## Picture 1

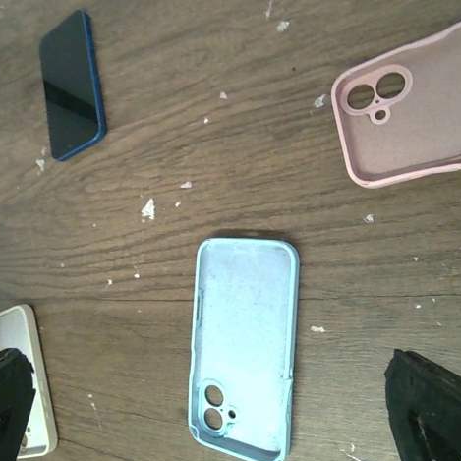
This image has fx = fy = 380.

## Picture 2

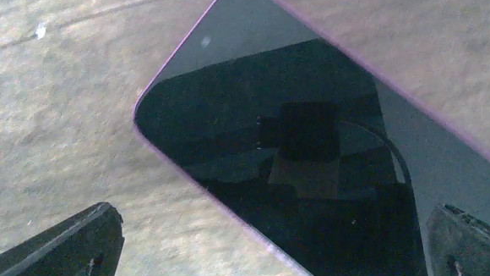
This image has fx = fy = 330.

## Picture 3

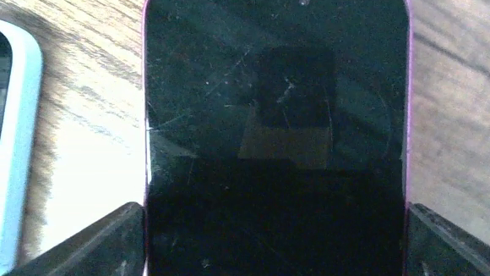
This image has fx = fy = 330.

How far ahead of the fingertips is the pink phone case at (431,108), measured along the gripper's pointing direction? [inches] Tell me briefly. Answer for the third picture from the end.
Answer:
About 6.3 inches along the axis.
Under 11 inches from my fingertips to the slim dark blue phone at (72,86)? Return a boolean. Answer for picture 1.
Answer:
false
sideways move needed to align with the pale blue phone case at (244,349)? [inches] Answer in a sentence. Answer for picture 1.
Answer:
I'd say 1.0 inches to the right.
